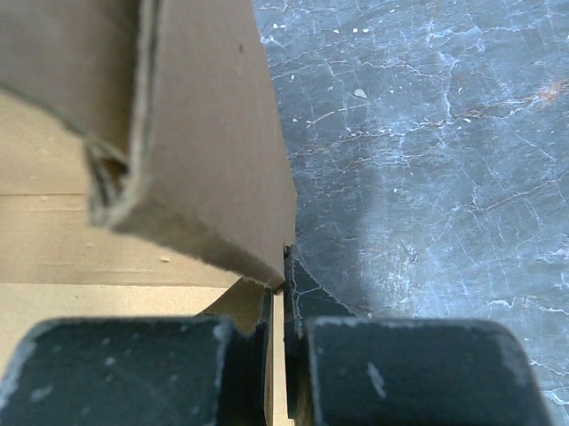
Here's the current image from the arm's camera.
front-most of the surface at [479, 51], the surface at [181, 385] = The surface at [181, 385]
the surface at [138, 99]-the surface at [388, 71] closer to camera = The surface at [138, 99]
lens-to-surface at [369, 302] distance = 0.249 m
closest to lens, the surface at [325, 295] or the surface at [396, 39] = The surface at [325, 295]
